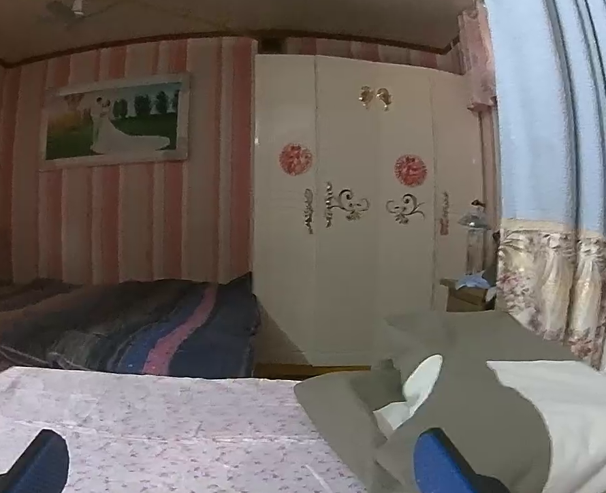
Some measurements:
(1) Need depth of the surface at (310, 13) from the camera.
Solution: about 114.2 in
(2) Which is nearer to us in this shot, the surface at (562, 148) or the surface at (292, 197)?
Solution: the surface at (562, 148)
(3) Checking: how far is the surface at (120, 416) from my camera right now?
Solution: about 15.1 in
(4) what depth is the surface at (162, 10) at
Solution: about 105.9 in
